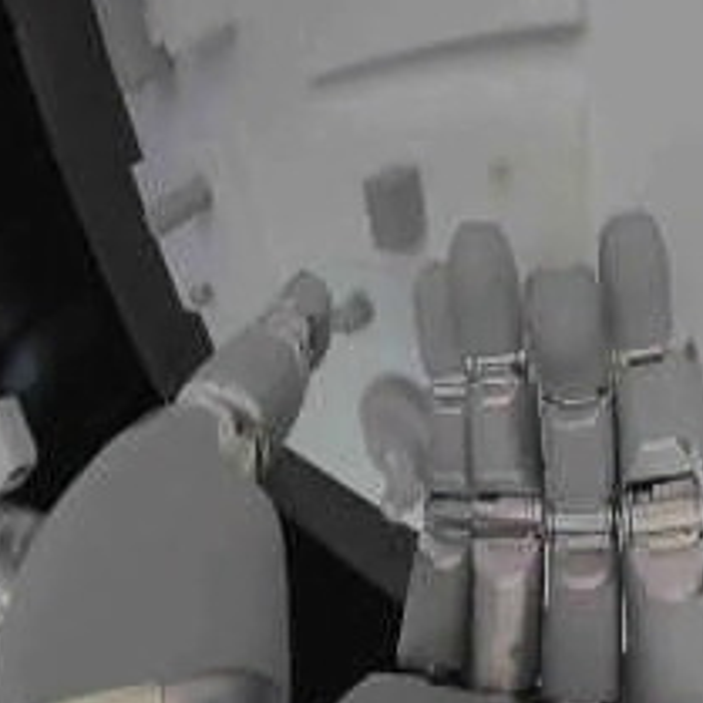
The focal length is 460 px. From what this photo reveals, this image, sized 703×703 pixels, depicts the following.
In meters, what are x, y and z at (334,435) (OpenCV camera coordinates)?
(-0.012, 0.046, 0.311)

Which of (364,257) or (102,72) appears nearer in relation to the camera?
(364,257)

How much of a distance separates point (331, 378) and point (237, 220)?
9.3 centimetres

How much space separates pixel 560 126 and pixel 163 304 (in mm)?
437

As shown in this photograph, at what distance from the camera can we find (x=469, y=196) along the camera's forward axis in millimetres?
142

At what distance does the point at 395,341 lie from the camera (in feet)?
0.706

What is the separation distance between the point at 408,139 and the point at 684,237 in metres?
0.093

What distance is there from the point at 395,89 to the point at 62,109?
1.617 ft

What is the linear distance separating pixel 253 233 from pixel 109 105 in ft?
0.753

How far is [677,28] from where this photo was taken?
8.5 cm

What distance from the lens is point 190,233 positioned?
295mm

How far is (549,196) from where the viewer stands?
0.123 m

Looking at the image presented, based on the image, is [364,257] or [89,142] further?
[89,142]

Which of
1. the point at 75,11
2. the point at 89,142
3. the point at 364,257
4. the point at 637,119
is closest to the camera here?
the point at 637,119

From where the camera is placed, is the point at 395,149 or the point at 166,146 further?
the point at 166,146

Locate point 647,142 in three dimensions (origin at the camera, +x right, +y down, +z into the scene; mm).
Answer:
(78, -47, 102)

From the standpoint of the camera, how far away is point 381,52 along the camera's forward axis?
5.49 inches

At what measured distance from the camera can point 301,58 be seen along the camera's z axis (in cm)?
16.6

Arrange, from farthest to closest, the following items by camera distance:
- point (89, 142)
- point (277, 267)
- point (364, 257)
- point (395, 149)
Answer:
point (89, 142) → point (277, 267) → point (364, 257) → point (395, 149)

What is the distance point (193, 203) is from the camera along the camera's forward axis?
24.4 centimetres

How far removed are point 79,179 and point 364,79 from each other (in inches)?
19.94

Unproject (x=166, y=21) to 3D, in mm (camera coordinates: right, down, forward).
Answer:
(-96, -138, 206)

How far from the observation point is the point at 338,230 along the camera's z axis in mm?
204
